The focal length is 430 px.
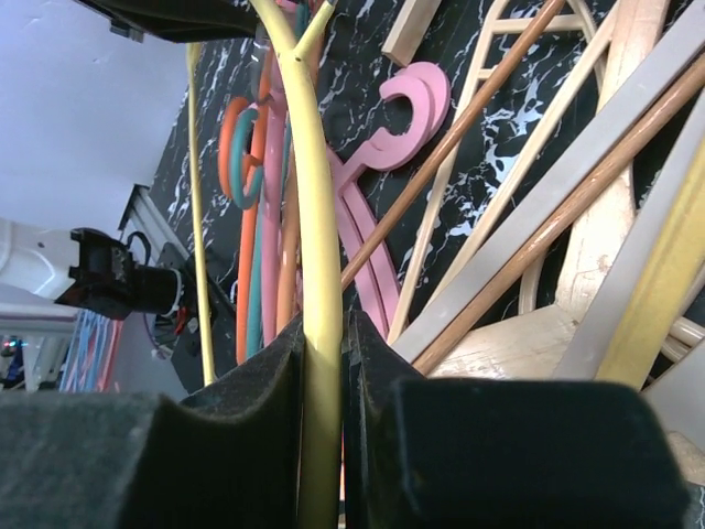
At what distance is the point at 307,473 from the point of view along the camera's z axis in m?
0.10

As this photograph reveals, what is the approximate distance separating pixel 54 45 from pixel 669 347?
2.627 feet

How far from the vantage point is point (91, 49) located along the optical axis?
25.46 inches

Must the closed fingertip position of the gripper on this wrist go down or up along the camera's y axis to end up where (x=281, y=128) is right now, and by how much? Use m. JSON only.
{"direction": "up", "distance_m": 0.092}

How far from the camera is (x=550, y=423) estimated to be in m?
0.03

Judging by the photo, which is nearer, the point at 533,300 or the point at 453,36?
the point at 533,300

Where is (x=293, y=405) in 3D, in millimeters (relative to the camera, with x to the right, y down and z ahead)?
(-12, 27, 87)

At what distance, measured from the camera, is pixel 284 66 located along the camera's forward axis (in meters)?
0.15

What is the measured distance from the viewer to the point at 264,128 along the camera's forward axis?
0.23 metres

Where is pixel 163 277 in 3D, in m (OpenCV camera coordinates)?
(-0.244, 0.011, 0.556)

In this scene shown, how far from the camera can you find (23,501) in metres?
0.03

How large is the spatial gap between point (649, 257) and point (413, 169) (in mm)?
199

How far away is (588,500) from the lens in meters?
0.03

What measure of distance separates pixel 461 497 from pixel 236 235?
51.3cm

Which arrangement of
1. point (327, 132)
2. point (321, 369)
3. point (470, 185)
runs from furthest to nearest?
point (327, 132) > point (470, 185) > point (321, 369)

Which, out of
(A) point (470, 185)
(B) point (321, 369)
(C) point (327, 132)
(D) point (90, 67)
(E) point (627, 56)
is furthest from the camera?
(D) point (90, 67)

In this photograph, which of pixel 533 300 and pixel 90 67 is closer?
pixel 533 300

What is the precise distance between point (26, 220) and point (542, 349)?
81.8 cm

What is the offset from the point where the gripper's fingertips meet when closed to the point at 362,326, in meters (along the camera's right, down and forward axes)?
(0.011, -0.001, -0.028)

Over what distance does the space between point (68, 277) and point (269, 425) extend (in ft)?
1.61

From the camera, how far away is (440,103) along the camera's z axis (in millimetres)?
331

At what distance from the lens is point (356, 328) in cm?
11.8

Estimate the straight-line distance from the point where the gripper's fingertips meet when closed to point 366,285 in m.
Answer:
0.20

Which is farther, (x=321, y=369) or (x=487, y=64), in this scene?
(x=487, y=64)

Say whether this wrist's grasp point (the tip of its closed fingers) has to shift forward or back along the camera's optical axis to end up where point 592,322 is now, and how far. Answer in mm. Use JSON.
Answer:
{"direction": "forward", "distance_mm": 46}

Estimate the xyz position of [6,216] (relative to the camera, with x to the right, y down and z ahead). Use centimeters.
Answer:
(-56.2, -8.4, 69.3)

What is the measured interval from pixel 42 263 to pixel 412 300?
1.259 ft
